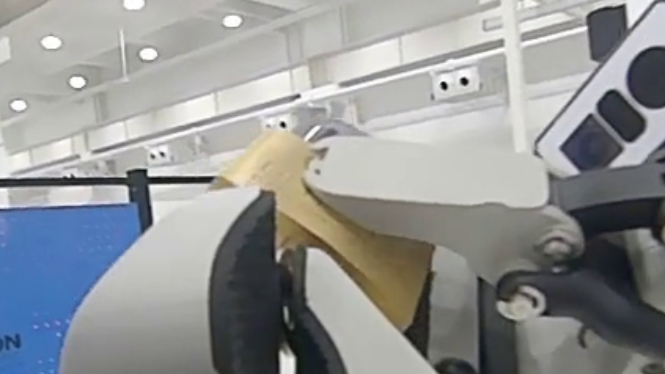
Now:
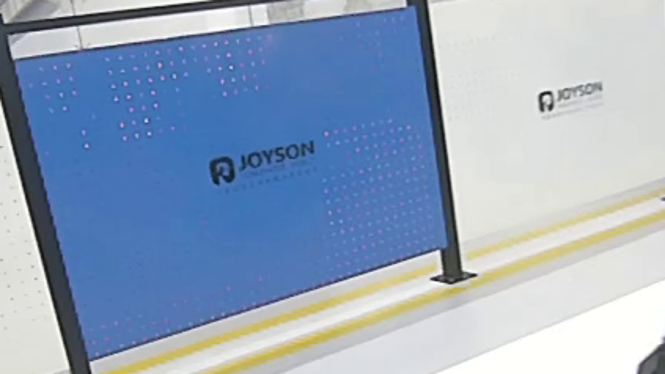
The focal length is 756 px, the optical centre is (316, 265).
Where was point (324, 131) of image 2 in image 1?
[35, 323]
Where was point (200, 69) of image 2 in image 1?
out of view
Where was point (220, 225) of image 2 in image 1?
out of view
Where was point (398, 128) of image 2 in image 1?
hidden
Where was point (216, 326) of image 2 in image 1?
out of view
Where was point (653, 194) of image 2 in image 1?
out of view
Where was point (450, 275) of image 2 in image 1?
out of view
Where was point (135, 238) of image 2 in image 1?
out of view
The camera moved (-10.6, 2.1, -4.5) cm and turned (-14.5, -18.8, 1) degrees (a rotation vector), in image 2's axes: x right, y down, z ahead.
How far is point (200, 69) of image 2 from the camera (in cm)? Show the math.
Match in image 1: out of view, so can't triangulate
Depth by eye ≈ 234.8 cm
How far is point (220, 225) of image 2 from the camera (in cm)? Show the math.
Match in image 1: out of view, so can't triangulate
Depth by eye ≈ 245.8 cm
